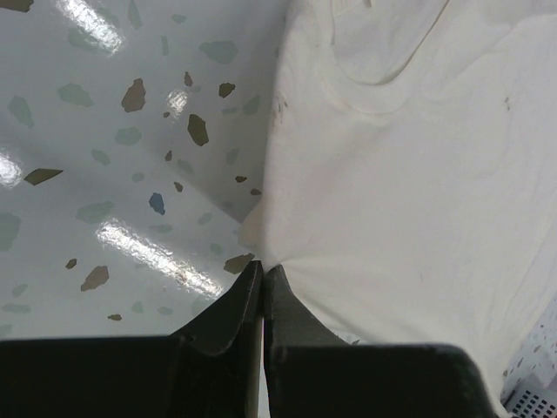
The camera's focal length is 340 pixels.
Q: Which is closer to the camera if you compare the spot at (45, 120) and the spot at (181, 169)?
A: spot at (45, 120)
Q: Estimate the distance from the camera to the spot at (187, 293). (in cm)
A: 25.5
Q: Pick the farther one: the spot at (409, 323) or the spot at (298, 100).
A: spot at (409, 323)
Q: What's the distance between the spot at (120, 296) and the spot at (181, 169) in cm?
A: 9.7
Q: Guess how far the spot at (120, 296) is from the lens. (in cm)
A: 23.2
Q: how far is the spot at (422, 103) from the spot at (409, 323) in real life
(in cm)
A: 25.0
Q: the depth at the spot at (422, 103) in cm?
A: 31.4
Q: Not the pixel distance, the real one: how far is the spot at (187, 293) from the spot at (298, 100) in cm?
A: 16.7
